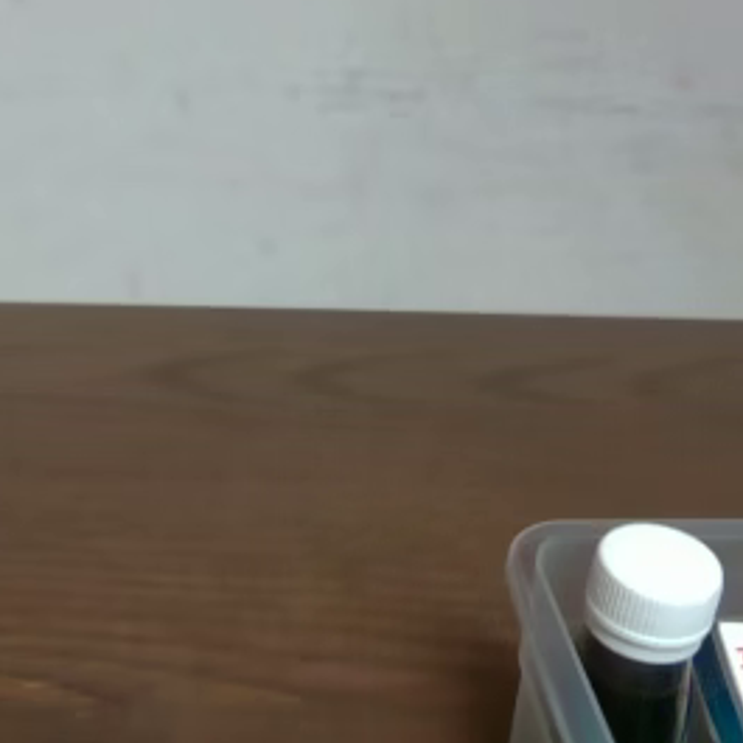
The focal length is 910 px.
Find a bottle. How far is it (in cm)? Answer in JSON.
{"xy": [657, 573], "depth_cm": 21.1}
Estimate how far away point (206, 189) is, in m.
0.572
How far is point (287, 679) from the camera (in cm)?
33.4
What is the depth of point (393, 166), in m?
0.568
